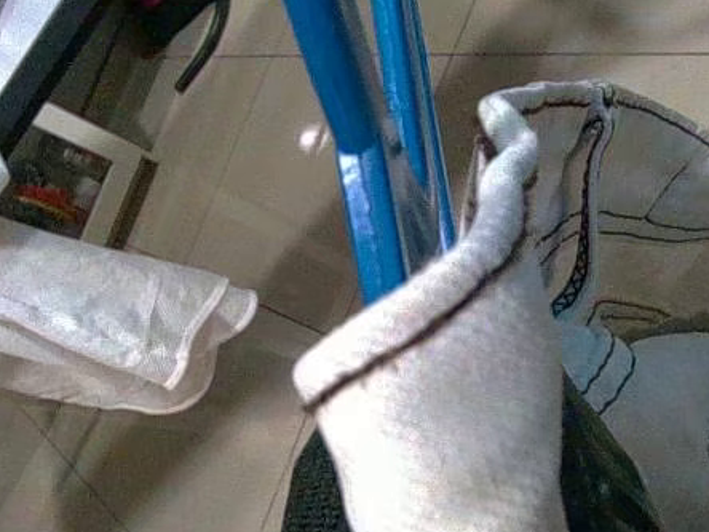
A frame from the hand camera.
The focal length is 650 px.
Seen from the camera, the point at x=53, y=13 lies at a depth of three hundred ninety-nine millimetres.
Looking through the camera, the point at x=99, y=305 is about five hundred eleven millimetres away.
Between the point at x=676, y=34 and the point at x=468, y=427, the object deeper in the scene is the point at x=676, y=34.
